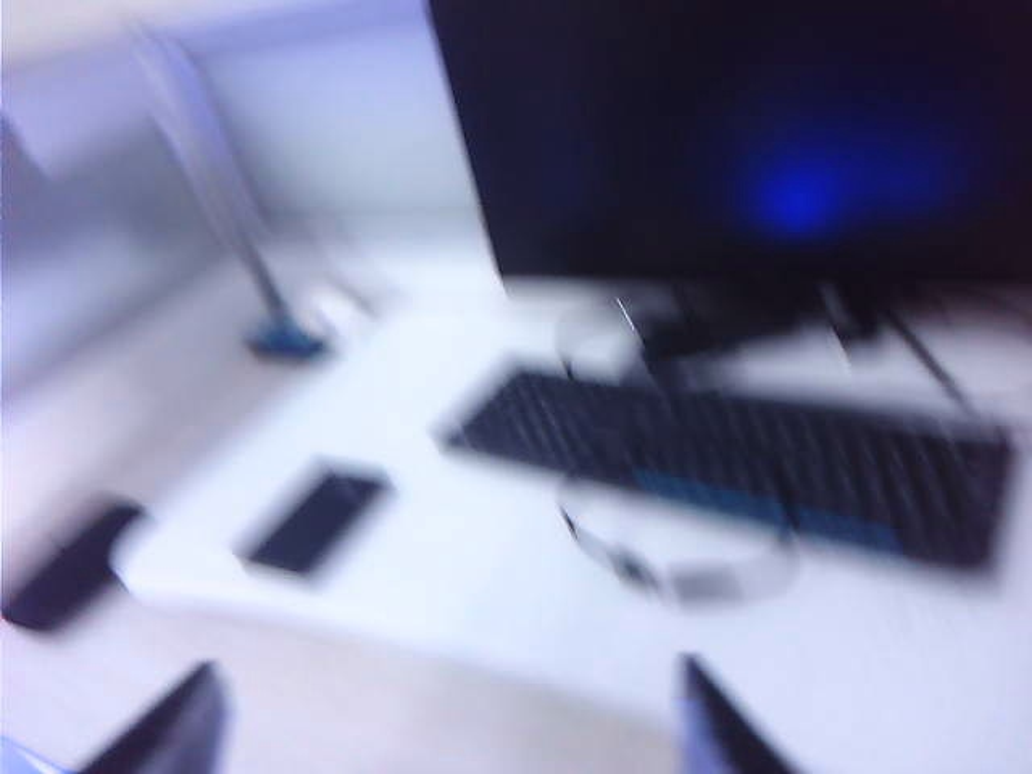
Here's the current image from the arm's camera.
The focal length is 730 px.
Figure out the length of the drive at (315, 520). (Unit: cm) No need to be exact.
11
